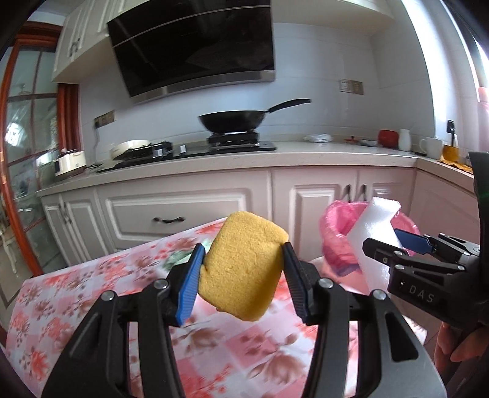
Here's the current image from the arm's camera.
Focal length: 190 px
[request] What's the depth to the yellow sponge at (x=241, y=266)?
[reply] 108mm.
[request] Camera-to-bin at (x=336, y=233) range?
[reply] 334mm.
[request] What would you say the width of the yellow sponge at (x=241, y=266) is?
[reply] 48mm.
